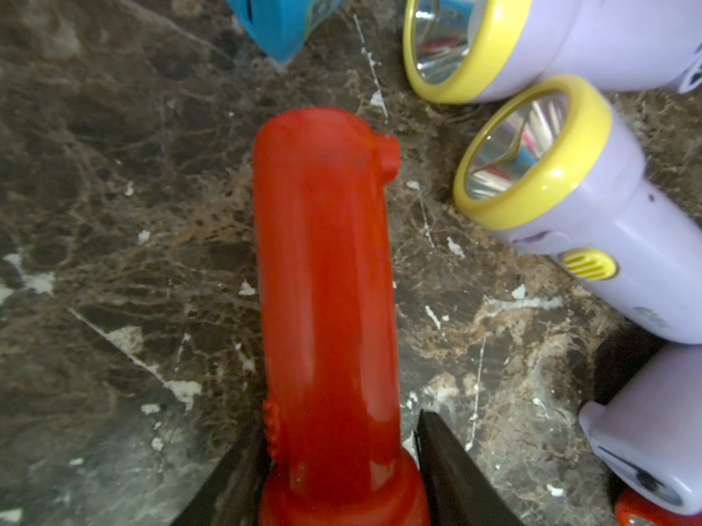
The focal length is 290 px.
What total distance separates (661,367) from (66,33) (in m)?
0.240

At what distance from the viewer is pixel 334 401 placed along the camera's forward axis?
66mm

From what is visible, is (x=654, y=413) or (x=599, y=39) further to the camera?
(x=654, y=413)

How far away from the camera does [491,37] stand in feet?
0.251

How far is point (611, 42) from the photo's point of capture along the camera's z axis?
9.6 cm

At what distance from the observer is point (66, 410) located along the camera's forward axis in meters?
0.081

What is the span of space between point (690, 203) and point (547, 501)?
0.158 meters

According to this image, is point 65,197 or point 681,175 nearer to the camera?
point 65,197

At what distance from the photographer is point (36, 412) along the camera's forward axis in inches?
3.12

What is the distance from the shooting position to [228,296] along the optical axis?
94mm

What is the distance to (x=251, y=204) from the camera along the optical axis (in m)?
0.095

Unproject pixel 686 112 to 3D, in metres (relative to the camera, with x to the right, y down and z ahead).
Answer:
(0.173, -0.073, 0.158)

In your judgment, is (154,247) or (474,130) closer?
(154,247)

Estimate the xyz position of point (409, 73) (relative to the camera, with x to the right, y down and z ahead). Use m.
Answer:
(0.020, -0.063, 0.106)

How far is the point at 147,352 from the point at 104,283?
23 mm

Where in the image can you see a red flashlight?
[325, 274]

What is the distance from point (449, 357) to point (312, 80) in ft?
0.357

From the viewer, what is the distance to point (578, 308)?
0.137m
